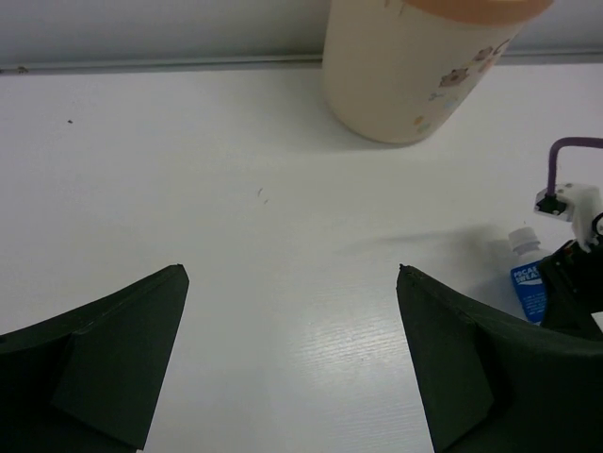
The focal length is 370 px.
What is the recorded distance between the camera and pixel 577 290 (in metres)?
0.37

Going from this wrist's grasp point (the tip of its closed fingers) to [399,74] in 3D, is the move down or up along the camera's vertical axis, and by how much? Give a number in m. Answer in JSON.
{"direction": "up", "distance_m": 0.192}

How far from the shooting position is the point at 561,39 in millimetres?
699

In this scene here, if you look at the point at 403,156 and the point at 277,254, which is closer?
the point at 277,254

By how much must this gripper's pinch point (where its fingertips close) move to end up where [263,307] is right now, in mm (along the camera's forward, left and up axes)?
(284, 42, -75)

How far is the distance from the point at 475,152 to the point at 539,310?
0.821 ft

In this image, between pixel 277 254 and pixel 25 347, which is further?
pixel 277 254

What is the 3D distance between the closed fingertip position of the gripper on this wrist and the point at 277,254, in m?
0.31

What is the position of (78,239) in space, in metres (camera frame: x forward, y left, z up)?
(0.437, 0.270, -0.015)

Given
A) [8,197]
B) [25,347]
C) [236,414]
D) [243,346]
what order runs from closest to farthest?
[25,347]
[236,414]
[243,346]
[8,197]

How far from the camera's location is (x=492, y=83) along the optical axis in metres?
0.63

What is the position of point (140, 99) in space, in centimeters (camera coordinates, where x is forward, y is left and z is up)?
(52.9, 23.7, 18.3)

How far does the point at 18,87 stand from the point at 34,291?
305 millimetres

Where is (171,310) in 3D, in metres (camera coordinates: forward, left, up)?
(0.135, 0.049, -0.030)

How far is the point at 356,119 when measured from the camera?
0.52 meters

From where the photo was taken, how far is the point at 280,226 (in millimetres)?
475

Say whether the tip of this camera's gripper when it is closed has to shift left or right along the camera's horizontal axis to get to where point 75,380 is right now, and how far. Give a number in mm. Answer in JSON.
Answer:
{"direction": "left", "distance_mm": 43}

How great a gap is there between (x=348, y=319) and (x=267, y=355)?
4.06 inches

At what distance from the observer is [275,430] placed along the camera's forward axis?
384 millimetres

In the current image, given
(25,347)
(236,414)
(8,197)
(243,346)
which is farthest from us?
(8,197)

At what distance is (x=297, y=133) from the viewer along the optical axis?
0.54m

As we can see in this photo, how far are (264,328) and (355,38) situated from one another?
34.6cm

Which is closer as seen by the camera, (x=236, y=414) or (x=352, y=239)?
(x=236, y=414)

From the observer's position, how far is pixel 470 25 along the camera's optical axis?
345 millimetres

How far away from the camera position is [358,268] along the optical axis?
466 millimetres

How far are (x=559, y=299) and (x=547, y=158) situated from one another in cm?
28.9

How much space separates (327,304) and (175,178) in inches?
10.02
